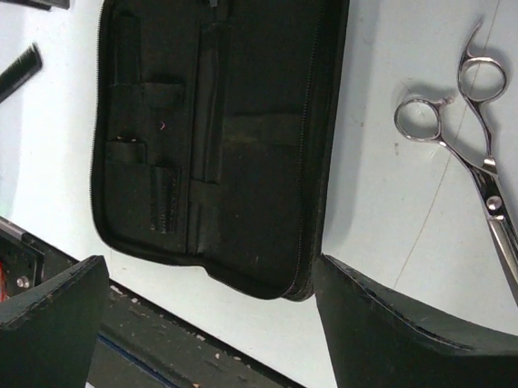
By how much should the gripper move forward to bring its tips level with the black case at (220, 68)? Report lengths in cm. The forward offset of the black case at (220, 68) from the gripper's fingertips along the gripper's pointing direction is 18.4 centimeters.
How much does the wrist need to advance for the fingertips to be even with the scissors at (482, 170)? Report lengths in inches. The approach-axis offset between the TCP and the scissors at (482, 170) is 3.1 inches.
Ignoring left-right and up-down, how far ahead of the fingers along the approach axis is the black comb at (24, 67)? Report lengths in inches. Only counting the approach direction, the black comb at (24, 67) is forward of the fingertip plane by 11.9 inches.
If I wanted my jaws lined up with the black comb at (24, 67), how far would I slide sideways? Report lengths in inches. Measured sideways from the fingers, the position of the black comb at (24, 67) is 7.8 inches left.
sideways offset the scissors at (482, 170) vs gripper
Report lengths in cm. The sideways correction needed to align the end effector with the scissors at (482, 170) is 15.3 centimeters right.
